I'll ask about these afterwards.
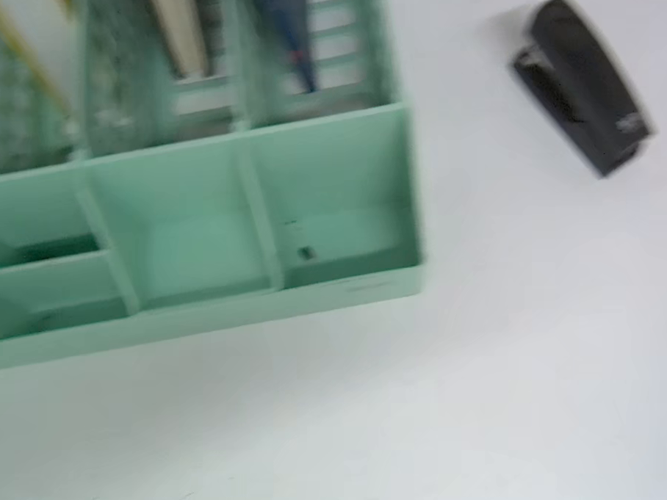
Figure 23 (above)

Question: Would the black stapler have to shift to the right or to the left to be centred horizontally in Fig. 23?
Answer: Left.

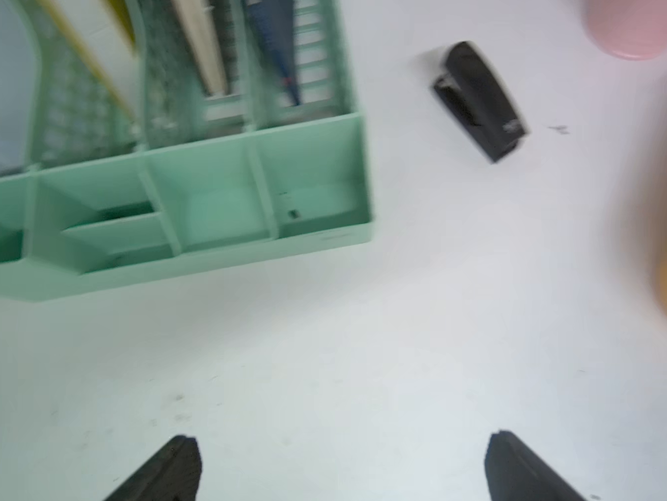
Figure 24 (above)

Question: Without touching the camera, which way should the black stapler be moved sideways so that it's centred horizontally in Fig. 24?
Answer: Left.

